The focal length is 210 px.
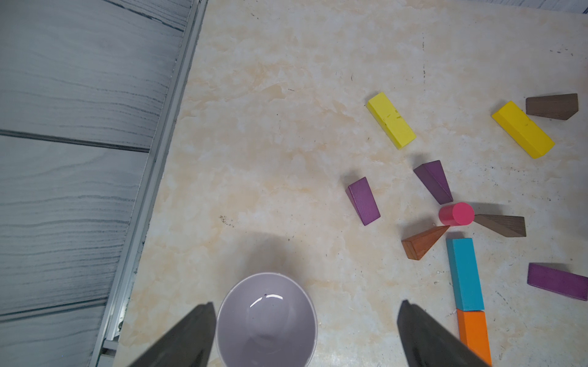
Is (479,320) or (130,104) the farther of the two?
(130,104)

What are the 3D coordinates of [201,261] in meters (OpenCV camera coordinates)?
(-0.146, 0.092, 0.302)

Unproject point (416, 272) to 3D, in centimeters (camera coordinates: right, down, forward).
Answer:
(16.6, 10.5, 29.7)

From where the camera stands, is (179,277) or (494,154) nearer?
(179,277)

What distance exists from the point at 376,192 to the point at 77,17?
18.30 inches

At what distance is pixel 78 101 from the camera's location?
0.28m

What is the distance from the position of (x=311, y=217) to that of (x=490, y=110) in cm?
34.0

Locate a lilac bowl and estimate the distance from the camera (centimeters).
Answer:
[267,320], 27.7 centimeters

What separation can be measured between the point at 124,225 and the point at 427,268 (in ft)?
1.56

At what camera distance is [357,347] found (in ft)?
0.92

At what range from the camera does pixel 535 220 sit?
30.8 centimetres

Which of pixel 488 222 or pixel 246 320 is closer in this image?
pixel 246 320

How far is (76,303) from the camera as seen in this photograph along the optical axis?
287 mm

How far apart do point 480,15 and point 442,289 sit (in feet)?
1.50

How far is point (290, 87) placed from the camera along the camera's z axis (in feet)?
1.16

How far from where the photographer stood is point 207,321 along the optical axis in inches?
3.38

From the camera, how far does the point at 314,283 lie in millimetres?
295

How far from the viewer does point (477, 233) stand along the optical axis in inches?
12.04
